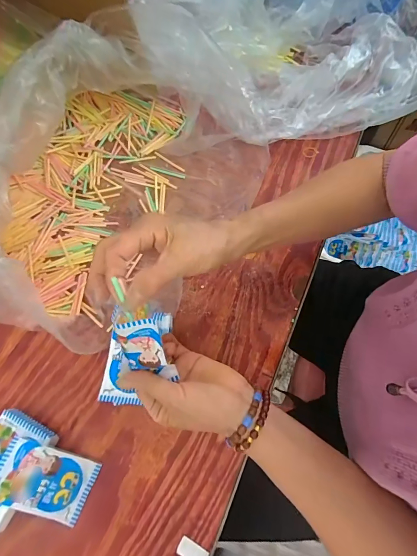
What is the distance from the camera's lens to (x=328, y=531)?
27.7 cm

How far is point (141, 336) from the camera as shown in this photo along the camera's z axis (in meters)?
0.28

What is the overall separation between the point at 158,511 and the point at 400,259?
75.7cm

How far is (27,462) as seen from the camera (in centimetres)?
38.4

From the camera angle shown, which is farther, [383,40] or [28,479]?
[383,40]

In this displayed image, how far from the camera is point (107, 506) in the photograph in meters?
0.39

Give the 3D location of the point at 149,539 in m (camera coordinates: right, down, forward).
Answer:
(-0.063, 0.285, 0.379)

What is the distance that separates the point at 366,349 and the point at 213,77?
16.74 inches

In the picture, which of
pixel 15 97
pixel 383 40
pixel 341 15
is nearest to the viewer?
pixel 15 97

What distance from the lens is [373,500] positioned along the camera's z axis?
27.6cm

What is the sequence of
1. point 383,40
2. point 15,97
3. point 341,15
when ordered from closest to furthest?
point 15,97 < point 383,40 < point 341,15

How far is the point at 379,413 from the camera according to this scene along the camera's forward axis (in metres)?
0.29

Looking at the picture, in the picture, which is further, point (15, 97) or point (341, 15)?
point (341, 15)

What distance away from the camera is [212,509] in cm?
37.9

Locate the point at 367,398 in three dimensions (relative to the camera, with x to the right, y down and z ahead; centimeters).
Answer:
(16.1, 11.9, 32.2)

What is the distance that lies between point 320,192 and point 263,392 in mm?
212

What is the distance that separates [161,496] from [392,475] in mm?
259

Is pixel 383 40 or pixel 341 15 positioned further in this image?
pixel 341 15

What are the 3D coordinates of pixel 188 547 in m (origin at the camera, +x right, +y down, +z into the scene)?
(-0.020, 0.290, 0.372)

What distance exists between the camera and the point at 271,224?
299 mm

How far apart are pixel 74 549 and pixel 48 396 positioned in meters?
0.17

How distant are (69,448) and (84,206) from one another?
33.2 centimetres

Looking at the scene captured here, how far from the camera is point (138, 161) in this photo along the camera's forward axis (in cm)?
52.3
